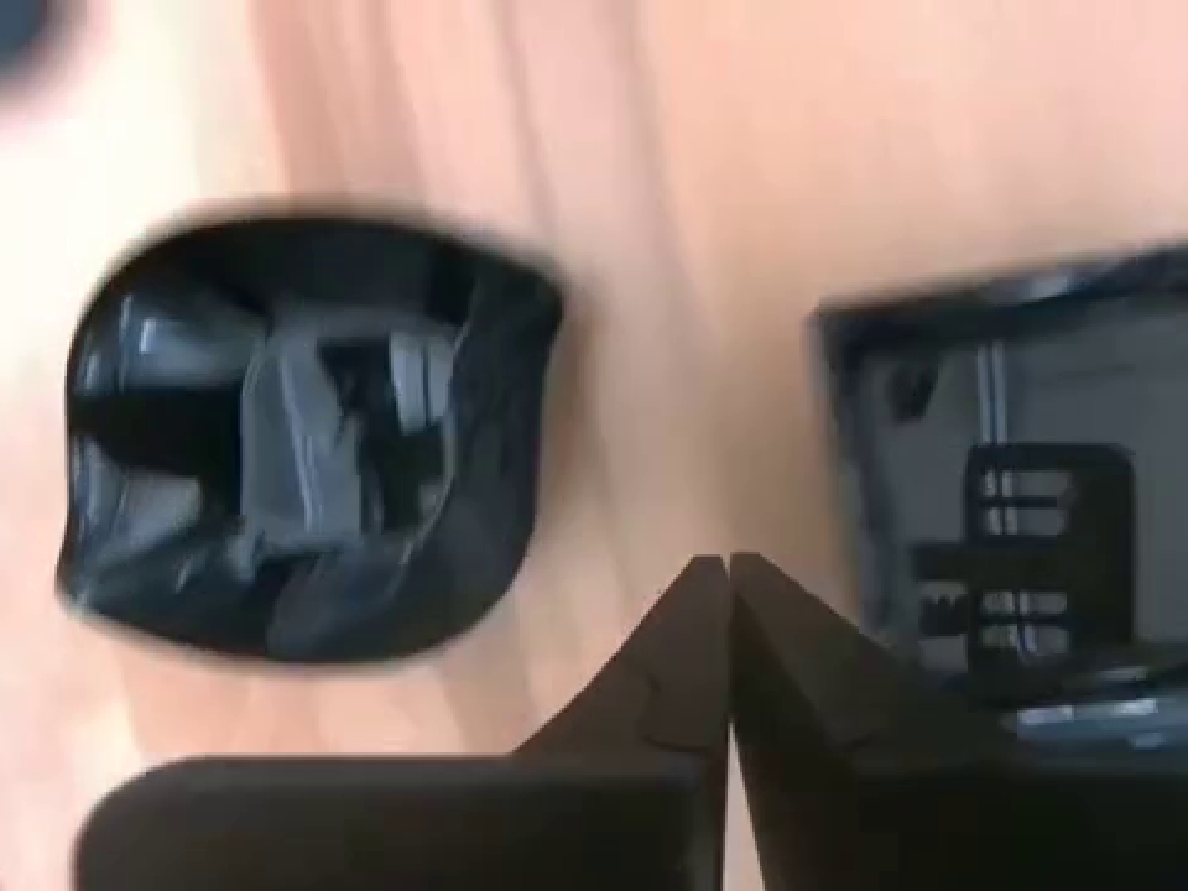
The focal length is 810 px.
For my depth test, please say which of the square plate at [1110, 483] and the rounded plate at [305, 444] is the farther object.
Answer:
rounded plate
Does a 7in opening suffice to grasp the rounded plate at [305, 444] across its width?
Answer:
Yes
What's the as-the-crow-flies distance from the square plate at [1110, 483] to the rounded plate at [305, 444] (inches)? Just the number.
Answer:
5
